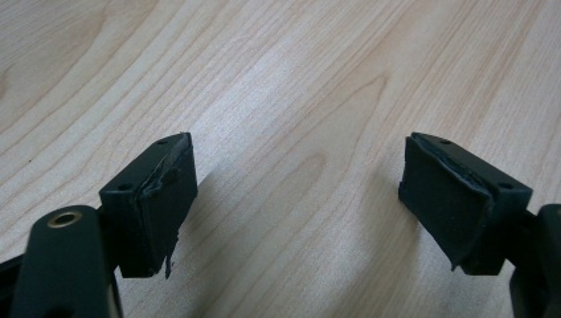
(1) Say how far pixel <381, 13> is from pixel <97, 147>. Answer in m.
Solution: approx 0.141 m
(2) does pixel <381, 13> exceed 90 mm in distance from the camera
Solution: yes
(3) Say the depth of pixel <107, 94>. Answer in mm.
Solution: It's 119 mm away.
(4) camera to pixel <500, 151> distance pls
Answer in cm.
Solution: It's about 10.9 cm away.
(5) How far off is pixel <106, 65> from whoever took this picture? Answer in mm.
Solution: About 125 mm from the camera.
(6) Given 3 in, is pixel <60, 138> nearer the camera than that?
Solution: no
